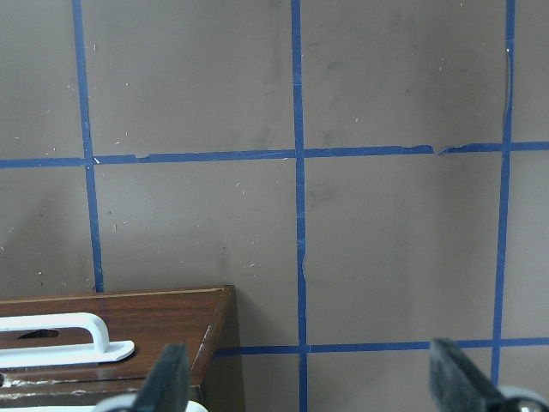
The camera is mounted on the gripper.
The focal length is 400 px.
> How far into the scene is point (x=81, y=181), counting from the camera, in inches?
18.1
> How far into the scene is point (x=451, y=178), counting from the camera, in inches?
18.0
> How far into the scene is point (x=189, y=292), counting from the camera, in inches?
18.3
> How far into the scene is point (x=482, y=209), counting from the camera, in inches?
18.2
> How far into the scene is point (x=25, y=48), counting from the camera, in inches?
17.3
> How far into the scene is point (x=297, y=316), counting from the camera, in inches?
19.0
